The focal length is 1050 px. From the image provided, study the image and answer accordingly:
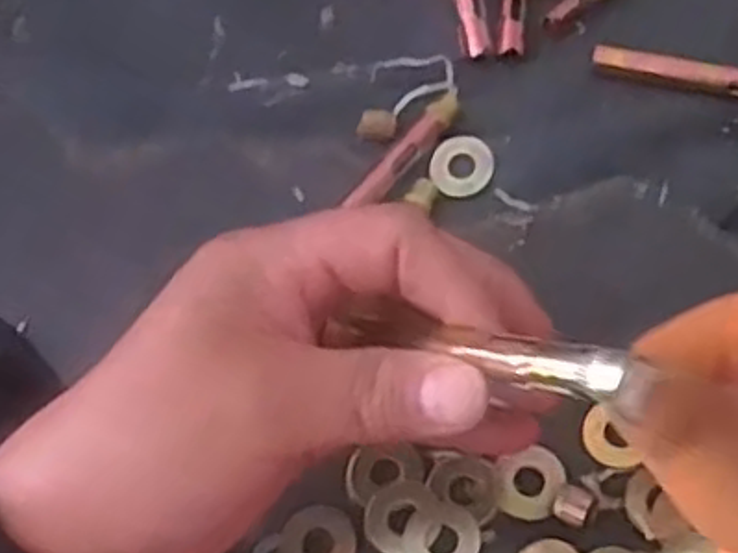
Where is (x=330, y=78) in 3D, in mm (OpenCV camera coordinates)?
(-14, -79, 425)

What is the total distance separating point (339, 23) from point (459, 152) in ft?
0.272

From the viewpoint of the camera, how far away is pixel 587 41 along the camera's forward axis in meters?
0.421

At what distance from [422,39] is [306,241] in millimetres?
190

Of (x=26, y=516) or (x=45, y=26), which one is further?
(x=45, y=26)

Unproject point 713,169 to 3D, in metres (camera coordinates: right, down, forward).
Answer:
(0.132, -0.041, 0.392)

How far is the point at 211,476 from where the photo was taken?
0.821ft

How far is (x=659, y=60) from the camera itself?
406mm

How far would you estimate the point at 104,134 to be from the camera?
1.395 ft

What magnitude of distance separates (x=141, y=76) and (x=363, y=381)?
0.223m

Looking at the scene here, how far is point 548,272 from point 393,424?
0.140m

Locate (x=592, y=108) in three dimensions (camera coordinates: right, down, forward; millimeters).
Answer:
(89, -67, 409)

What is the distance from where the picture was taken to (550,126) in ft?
1.334

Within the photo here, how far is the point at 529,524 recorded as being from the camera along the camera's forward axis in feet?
1.103

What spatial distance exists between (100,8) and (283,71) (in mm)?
84

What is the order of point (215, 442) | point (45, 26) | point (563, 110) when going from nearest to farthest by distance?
point (215, 442) → point (563, 110) → point (45, 26)

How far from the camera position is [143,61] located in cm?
43.3

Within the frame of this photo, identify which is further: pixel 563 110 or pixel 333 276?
pixel 563 110

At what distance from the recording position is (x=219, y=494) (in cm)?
25.4

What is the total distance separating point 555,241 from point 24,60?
229 mm

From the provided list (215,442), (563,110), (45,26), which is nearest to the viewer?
(215,442)

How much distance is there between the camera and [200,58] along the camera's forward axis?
433 millimetres
